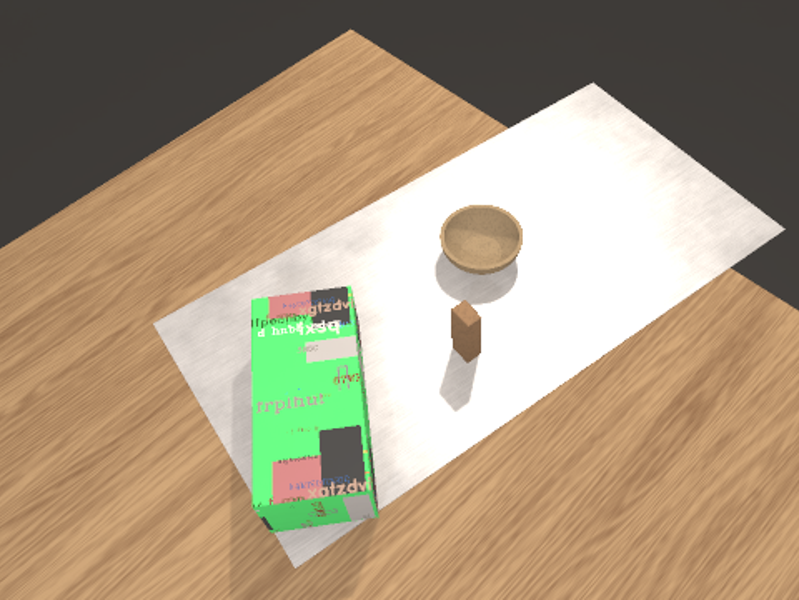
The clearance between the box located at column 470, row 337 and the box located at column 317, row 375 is 0.099 m.
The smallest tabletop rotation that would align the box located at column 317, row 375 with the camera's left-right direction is 83 degrees.
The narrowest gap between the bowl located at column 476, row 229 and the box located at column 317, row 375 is 0.122 m.
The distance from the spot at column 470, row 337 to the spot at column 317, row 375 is 0.162 m.
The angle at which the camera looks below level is 56 degrees.
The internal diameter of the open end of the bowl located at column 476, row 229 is 0.087 m.
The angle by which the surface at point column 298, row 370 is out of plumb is 90 degrees.
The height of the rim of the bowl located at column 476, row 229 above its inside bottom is 0.031 m.
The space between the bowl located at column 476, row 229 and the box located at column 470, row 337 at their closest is 0.068 m.
